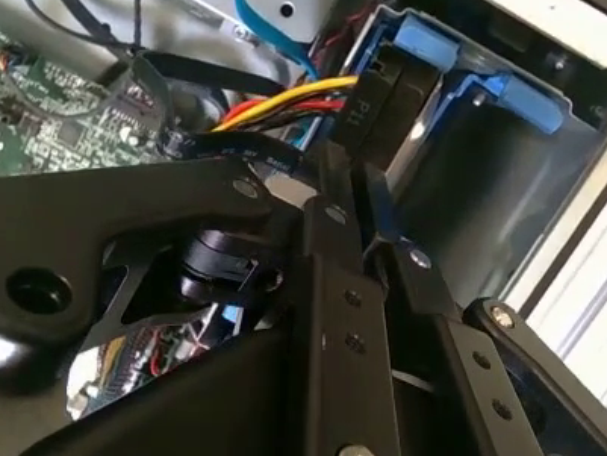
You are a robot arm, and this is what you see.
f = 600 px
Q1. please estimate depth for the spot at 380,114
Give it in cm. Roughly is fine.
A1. 16

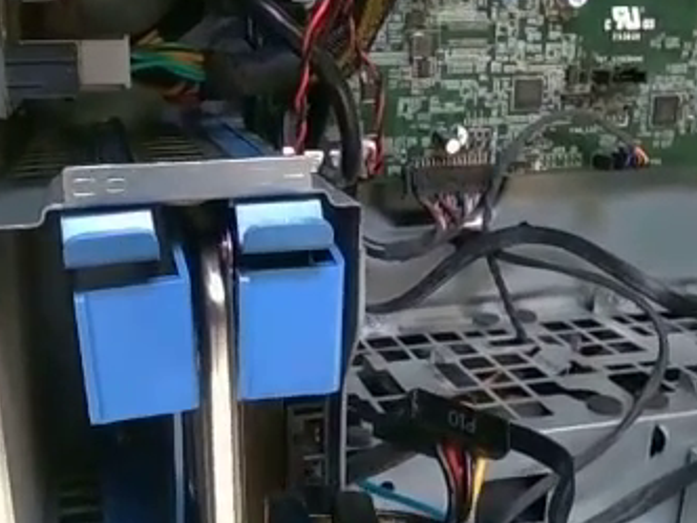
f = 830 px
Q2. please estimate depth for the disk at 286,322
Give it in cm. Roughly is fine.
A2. 16

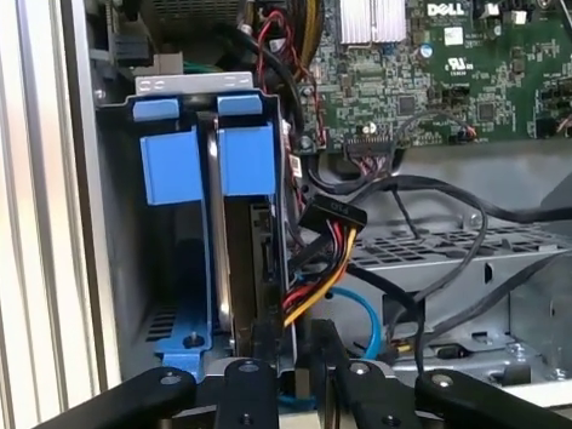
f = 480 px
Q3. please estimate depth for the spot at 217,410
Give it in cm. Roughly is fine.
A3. 9

